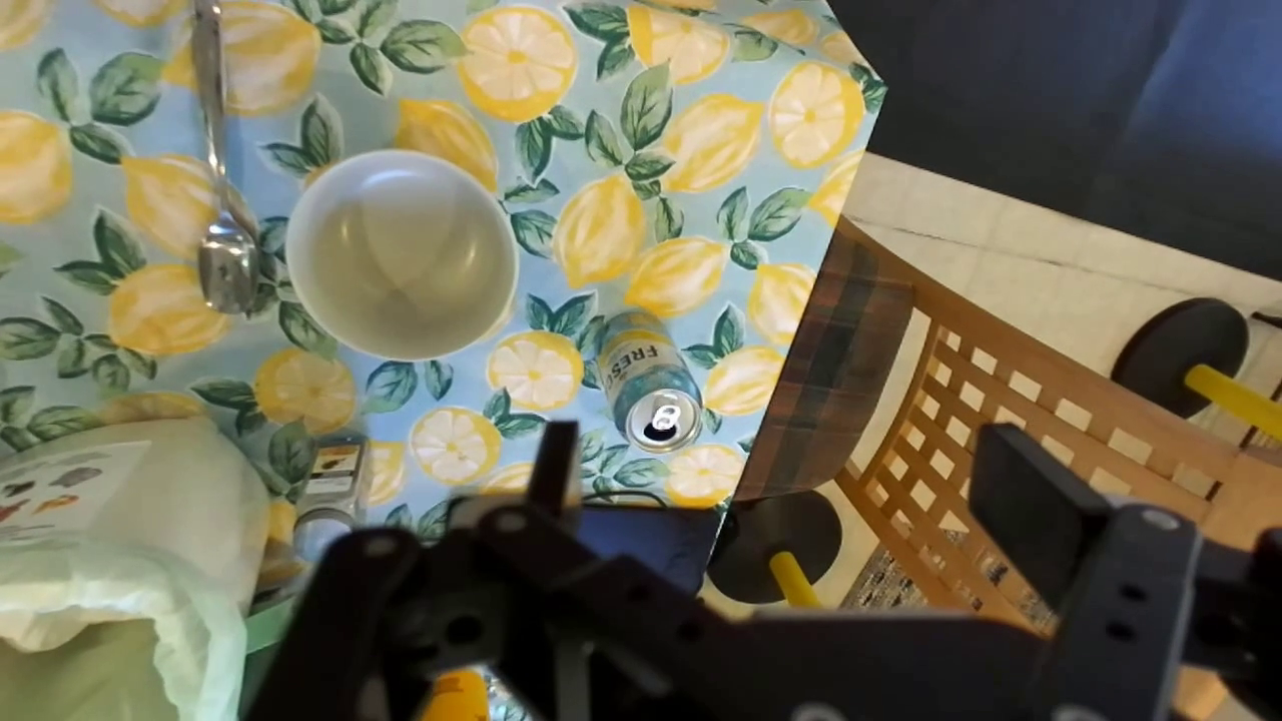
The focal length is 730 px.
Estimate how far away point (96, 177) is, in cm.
47.5
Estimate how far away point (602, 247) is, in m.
0.570
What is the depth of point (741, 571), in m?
1.769
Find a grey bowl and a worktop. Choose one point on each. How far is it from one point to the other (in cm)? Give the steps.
Grey bowl: at (403, 254), depth ≈ 53.3 cm
Worktop: at (541, 279), depth ≈ 57.2 cm
Offset across the image ≈ 9.6 cm
Depth offset = 57.2 - 53.3 = 3.9 cm
Distance = √(offset across the image² + depth offset²) = √(9.6² + 3.9²) = 10.4 cm
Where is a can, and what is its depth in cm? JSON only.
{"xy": [649, 376], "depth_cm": 51.1}
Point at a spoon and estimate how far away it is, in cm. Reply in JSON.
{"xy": [214, 159], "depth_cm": 48.1}
